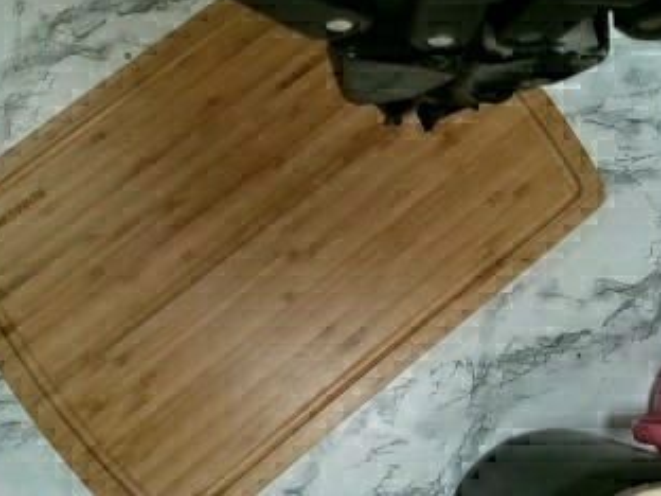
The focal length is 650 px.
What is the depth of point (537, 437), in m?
0.441
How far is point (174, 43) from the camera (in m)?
0.484
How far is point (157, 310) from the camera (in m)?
0.451
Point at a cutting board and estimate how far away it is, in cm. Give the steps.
Pixel: (259, 263)
Endpoints: (142, 54), (384, 386)
Span in pixels = sqrt((384 - 142)**2 + (386 - 54)**2) = 411 px
Real span ~ 29.5 cm
Depth = focal length * real span / span in pixels = 650 * 29.5 / 411 = 46.7 cm
